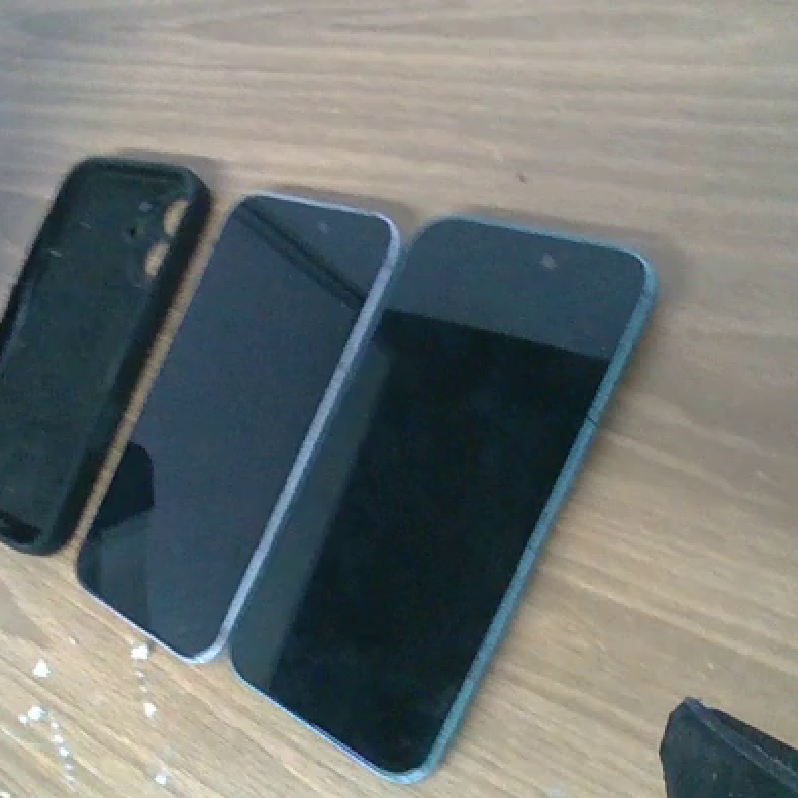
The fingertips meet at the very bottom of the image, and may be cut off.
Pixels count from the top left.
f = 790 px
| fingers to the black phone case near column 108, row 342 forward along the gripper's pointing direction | 21.3cm |
